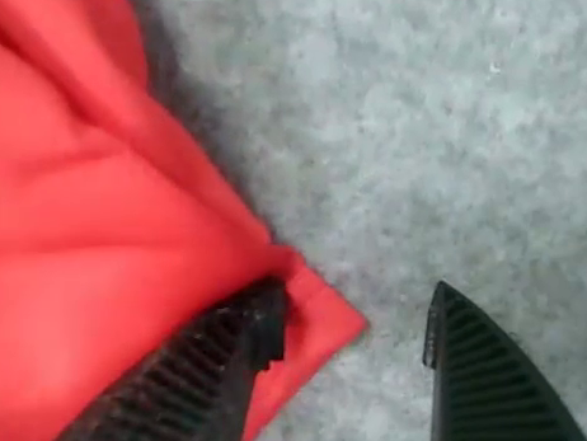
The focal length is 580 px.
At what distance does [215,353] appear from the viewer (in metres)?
0.106

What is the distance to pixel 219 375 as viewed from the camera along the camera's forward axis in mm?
101

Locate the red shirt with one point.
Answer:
[43,201]

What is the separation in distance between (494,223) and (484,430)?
0.135ft

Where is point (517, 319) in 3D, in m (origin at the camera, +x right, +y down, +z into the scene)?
(0.046, 0.020, 0.117)

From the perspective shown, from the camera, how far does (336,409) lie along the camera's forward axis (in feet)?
0.423

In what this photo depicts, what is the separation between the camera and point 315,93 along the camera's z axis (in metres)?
0.107

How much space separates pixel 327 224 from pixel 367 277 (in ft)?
0.047

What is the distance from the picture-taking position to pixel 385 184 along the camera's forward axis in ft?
0.366

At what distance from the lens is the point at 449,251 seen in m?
0.114

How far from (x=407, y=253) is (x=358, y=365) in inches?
1.10

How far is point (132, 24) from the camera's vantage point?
10.7 centimetres

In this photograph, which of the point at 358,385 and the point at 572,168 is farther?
the point at 358,385

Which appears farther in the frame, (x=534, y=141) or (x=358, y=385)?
(x=358, y=385)

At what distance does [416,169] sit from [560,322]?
0.144 ft

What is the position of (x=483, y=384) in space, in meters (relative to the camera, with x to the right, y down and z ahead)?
(0.031, 0.027, 0.094)

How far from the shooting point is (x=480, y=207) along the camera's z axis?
4.36 inches
